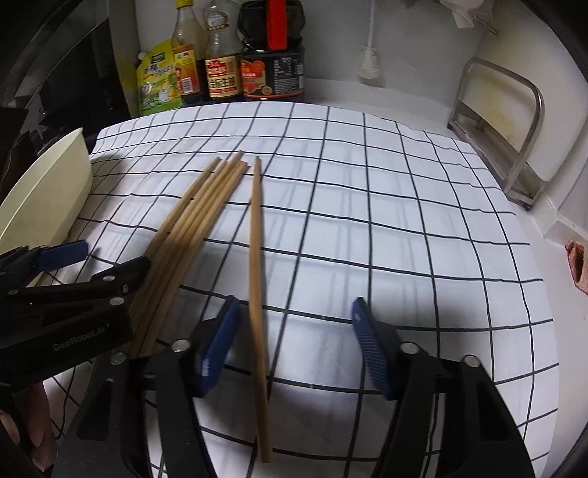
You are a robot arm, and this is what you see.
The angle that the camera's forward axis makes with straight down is 38 deg.
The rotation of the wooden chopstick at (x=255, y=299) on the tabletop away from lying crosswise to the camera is 85 deg.
